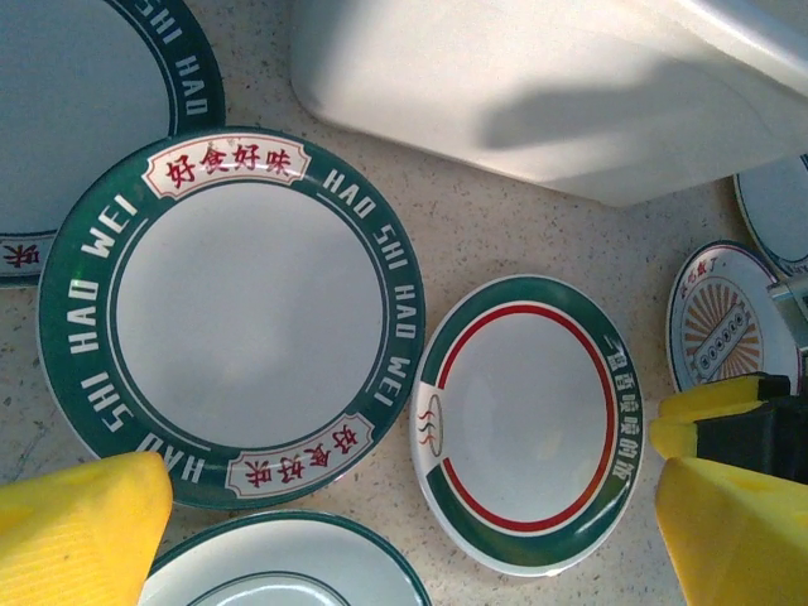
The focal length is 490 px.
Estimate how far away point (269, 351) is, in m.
0.256
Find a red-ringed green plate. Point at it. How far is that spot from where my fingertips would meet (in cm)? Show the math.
Where the fingertips would meet: pixel (410, 482), depth ~ 9.3 cm
Red-ringed green plate: pixel (528, 422), depth ~ 31.8 cm
Ahead = object depth - fingertip depth = 31.8 - 9.3 = 22.5 cm
Right of the fingertips ~ 7.9 cm
Down from the fingertips ~ 4.3 cm
Straight-line distance = sqrt(ahead**2 + right**2 + down**2) = sqrt(22.5**2 + 7.9**2 + 4.3**2) = 24.2 cm
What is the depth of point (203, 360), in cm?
24.2
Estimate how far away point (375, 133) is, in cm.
28.4
